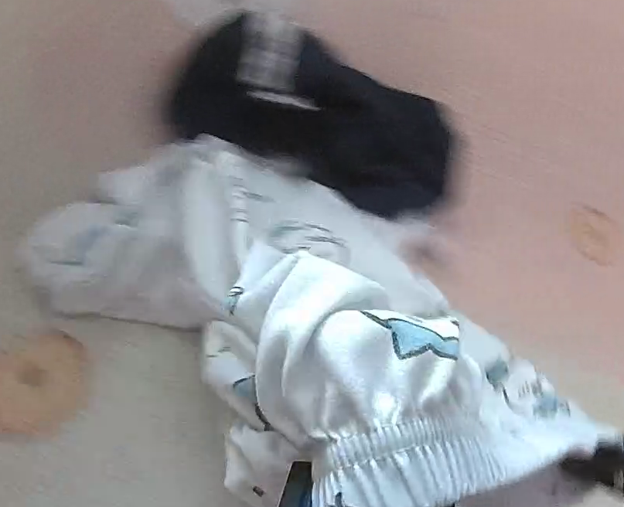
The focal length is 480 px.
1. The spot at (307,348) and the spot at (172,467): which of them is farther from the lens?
The spot at (172,467).
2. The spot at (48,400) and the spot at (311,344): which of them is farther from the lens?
The spot at (48,400).
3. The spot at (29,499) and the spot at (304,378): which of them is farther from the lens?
The spot at (29,499).
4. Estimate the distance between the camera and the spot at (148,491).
15.0 cm.
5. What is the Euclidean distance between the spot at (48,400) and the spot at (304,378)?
11.5 cm.
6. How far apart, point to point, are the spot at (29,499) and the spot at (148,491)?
4.7 cm.
